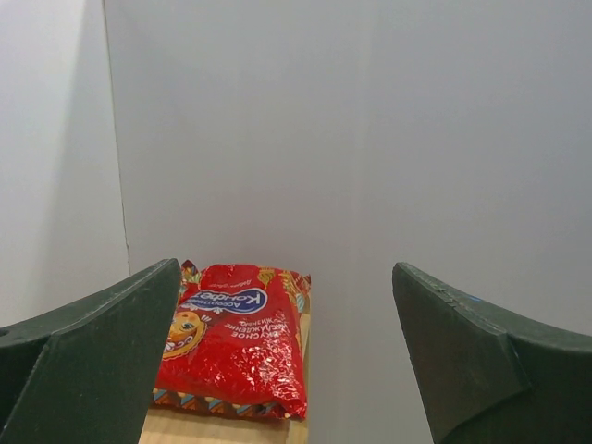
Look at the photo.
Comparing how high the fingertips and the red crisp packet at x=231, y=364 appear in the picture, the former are higher.
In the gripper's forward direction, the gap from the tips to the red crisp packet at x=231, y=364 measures 3.7 cm.
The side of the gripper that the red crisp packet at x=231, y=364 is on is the left.
